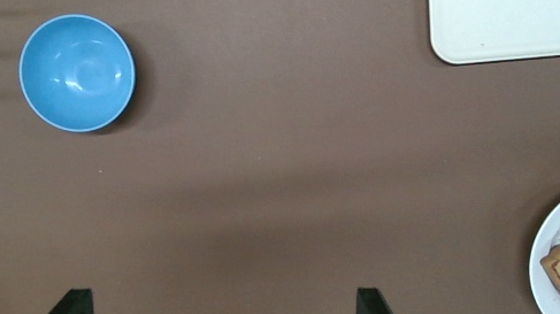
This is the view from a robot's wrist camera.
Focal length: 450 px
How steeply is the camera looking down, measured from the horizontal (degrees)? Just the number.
80

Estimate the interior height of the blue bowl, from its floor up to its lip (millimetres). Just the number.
42

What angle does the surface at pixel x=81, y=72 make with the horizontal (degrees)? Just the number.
11

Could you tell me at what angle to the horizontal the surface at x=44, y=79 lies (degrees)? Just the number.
48

